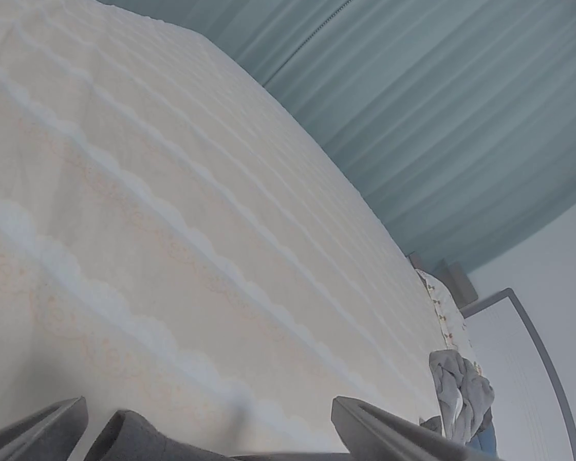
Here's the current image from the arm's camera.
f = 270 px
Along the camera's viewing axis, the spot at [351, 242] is 518 mm out.
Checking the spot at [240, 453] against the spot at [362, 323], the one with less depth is the spot at [240, 453].
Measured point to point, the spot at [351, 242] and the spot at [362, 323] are 207 mm apart.
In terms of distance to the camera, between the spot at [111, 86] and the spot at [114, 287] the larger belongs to the spot at [111, 86].
